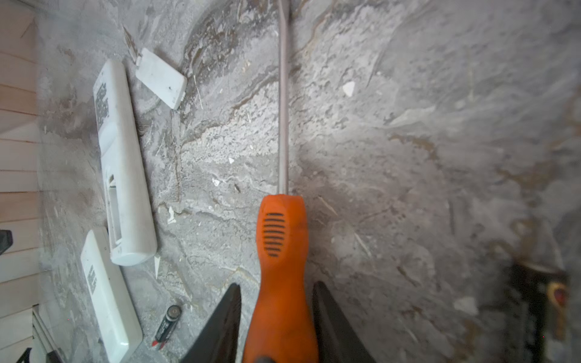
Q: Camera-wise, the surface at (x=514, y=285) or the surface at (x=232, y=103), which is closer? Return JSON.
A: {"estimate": "surface at (x=514, y=285)"}
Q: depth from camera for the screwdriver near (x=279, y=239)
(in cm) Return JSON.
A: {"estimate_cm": 8.0}
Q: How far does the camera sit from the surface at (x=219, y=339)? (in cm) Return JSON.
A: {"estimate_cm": 6.2}
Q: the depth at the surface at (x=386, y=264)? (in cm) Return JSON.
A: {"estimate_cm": 8.1}
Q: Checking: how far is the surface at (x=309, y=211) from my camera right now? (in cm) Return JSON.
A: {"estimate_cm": 10.0}
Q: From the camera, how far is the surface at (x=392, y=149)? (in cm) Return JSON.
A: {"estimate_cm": 8.0}
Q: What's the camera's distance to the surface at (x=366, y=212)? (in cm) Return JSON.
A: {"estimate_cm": 8.5}
